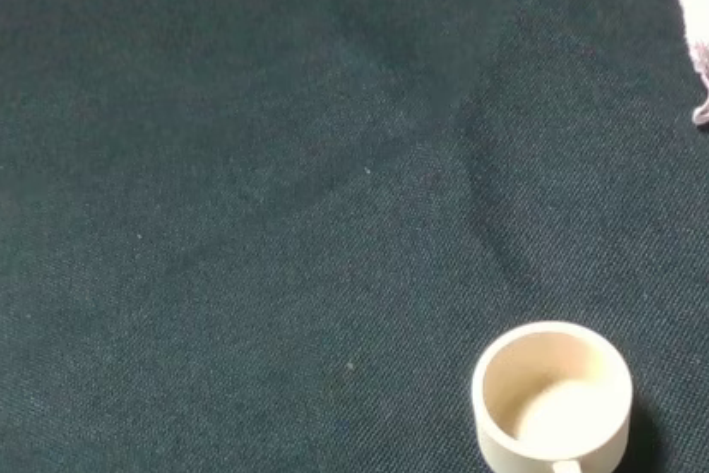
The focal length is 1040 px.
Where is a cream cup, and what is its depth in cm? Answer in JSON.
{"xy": [552, 389], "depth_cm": 39.9}
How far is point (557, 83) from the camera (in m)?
0.490
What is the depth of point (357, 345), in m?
0.432
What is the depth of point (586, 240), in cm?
44.0
